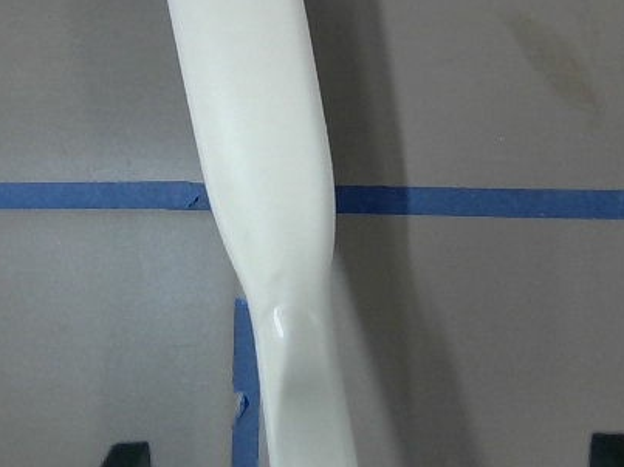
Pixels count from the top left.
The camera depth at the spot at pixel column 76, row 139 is 258 mm.
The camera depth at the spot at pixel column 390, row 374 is 248 mm.
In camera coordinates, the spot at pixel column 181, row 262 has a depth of 255 mm.
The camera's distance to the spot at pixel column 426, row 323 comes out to 246 mm.
